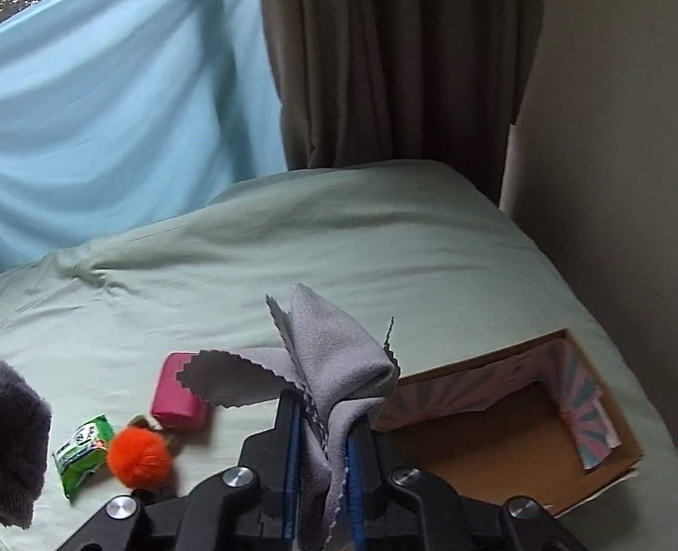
Operator: Distance from camera to the surface at (x=332, y=157): does it exceed 400 millimeters? Reply YES or NO.
Robot: YES
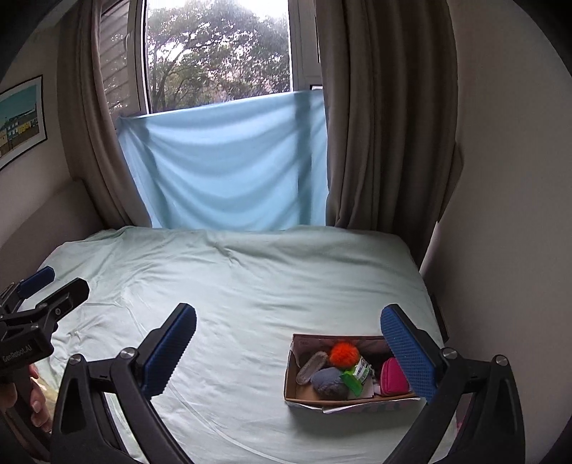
Operator: Distance from camera to the surface at (x=238, y=81): does it exceed 400 millimeters? Reply YES or NO.
Robot: YES
